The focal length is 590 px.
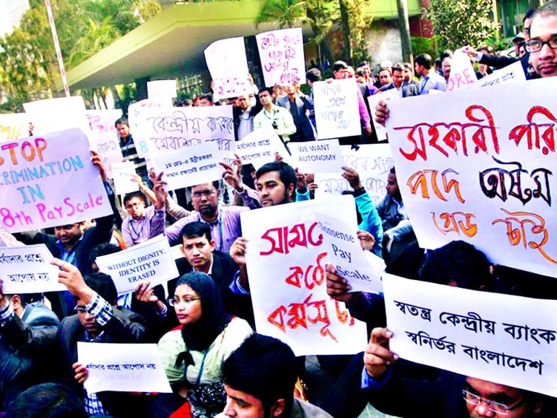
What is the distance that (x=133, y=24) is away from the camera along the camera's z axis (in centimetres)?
2703

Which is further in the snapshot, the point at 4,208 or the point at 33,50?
the point at 33,50

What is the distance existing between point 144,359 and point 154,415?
0.46 meters

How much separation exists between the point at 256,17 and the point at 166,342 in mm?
21562

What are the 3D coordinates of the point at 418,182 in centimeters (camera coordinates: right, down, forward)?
(57, -11, 242)

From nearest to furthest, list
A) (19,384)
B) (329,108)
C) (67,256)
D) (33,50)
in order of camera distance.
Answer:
(19,384), (67,256), (329,108), (33,50)

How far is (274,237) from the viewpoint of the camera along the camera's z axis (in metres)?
3.09

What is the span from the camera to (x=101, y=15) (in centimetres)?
2944

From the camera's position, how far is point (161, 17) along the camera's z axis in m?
20.9

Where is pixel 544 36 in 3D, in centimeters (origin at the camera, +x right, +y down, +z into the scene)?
(102, -66, 226)

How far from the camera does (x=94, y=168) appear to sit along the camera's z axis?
4.13 m

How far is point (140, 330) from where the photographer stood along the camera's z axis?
3.47 metres

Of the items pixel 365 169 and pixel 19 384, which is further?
pixel 365 169

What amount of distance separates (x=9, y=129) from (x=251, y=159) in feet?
7.70

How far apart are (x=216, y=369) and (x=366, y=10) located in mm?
25637

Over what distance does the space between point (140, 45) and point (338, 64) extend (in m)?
15.0

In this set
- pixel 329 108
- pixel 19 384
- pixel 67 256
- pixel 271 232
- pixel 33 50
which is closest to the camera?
pixel 271 232

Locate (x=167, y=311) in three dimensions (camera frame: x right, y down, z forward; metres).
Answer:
(-0.71, 0.66, 3.83)

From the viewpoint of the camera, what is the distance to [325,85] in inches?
297

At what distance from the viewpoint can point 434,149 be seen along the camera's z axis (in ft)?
7.63

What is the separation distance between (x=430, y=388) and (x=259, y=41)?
686 cm

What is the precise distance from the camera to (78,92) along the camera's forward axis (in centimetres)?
3407

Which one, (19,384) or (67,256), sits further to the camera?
(67,256)
